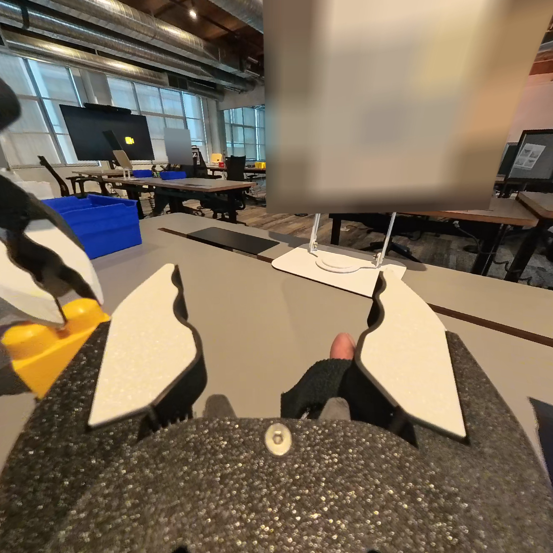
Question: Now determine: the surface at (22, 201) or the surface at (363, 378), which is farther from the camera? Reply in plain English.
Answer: The surface at (22, 201) is further.

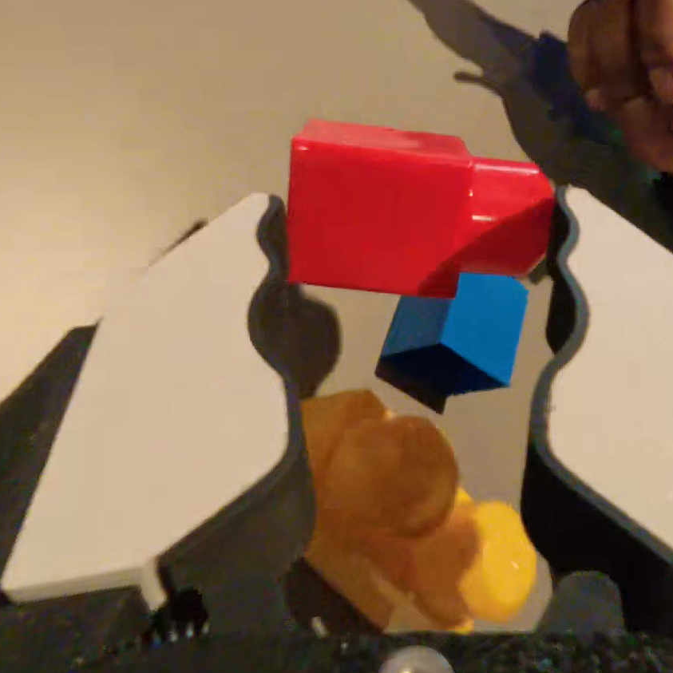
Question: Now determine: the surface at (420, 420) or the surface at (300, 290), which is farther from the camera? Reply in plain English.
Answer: The surface at (300, 290) is further.

